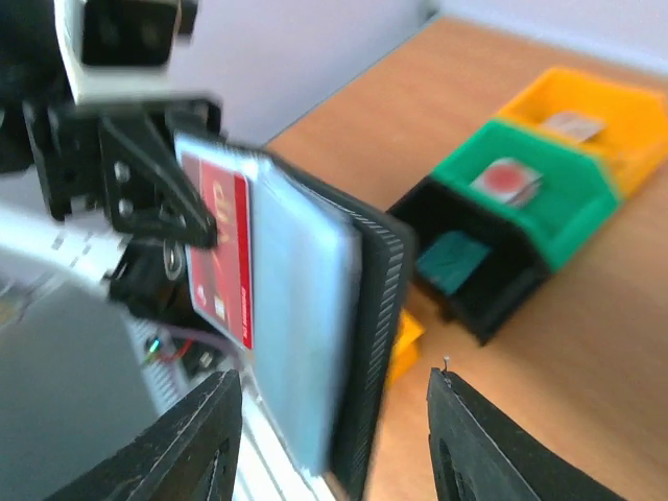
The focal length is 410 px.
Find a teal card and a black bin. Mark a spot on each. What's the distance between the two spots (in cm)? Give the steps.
Teal card: pixel (449, 260), depth ≈ 51.0 cm
Black bin: pixel (500, 291), depth ≈ 47.6 cm
Offset in the image plane ≈ 6.1 cm
Depth offset = 51.0 - 47.6 = 3.4 cm
Straight-line distance = √(offset in the image plane² + depth offset²) = √(6.1² + 3.4²) = 7.0 cm
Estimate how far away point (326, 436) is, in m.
0.14
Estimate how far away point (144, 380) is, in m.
0.56
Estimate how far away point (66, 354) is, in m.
0.64
